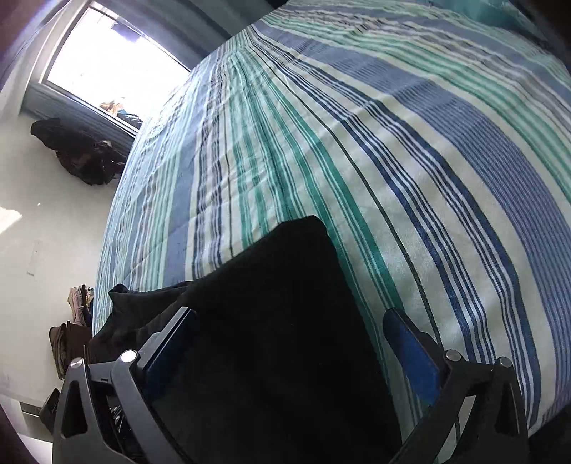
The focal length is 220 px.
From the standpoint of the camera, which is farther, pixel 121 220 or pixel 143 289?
pixel 121 220

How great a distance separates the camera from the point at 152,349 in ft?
0.229

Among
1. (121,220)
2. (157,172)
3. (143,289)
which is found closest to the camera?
(143,289)

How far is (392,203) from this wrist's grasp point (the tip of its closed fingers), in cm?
9.4

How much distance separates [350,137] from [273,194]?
3.49 inches

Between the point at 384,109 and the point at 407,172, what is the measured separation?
0.274 ft

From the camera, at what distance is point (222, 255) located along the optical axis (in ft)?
0.673

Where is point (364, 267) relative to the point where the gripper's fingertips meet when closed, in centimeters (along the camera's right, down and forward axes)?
(4.6, -2.2, 0.2)

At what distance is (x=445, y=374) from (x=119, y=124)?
3.165 meters

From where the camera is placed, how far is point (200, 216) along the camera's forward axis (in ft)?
0.855

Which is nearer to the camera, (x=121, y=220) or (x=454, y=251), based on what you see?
(x=454, y=251)

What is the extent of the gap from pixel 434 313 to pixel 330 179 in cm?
12.5

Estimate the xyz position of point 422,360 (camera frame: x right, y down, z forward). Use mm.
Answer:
(51, 44, 64)

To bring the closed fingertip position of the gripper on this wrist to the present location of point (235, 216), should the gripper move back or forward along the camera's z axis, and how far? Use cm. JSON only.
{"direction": "forward", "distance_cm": 8.9}

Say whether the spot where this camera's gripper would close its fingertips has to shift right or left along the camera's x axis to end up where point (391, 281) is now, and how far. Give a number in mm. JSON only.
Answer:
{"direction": "right", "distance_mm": 60}

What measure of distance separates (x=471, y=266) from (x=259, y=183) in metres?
0.199

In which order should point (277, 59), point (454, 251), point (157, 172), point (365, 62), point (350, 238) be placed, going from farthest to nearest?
point (157, 172) > point (277, 59) > point (365, 62) > point (350, 238) > point (454, 251)

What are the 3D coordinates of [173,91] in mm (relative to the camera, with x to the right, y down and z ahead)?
(-759, -1017, 1043)

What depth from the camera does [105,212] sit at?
5.984ft

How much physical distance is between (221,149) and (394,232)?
0.280 m

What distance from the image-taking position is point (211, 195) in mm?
269

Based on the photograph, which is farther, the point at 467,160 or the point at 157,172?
the point at 157,172

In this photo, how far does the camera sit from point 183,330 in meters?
0.094

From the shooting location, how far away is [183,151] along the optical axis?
0.397 m

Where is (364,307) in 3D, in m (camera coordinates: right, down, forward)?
(0.046, 0.037, 0.123)

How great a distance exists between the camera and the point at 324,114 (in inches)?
8.26

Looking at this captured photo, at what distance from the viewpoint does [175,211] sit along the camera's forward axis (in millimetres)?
312
